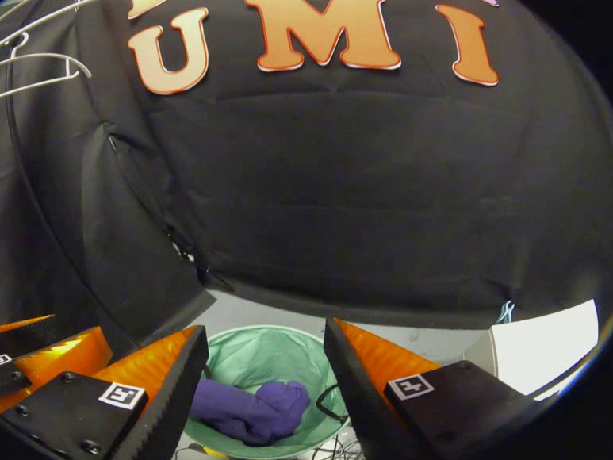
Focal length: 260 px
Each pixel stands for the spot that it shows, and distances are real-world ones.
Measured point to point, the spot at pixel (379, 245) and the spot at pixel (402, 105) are 495 mm apart.
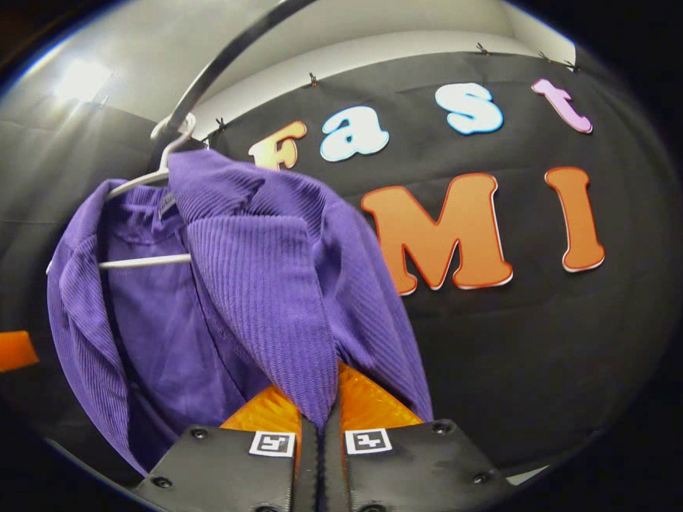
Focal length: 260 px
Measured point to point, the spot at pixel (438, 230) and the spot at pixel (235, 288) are 625 mm apart.
